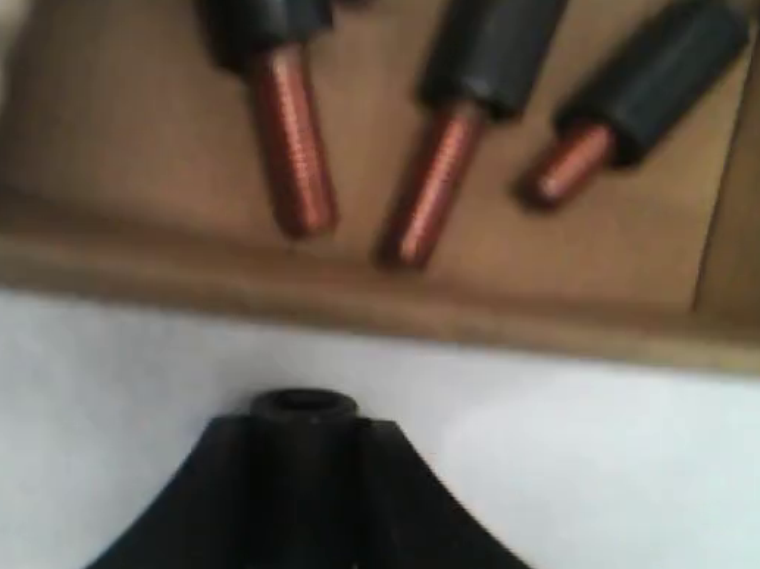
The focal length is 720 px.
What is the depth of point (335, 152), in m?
0.123
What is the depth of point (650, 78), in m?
0.126
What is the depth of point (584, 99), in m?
0.128
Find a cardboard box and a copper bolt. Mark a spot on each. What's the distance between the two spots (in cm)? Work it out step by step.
Cardboard box: at (102, 175), depth ≈ 11.0 cm
Copper bolt: at (278, 75), depth ≈ 10.8 cm
Gap in the image plane ≈ 3.0 cm
Depth gap = 11.0 − 10.8 = 0.2 cm
Distance = √(gap in the image plane² + depth gap²) = √(3.0² + 0.2²) = 3.0 cm
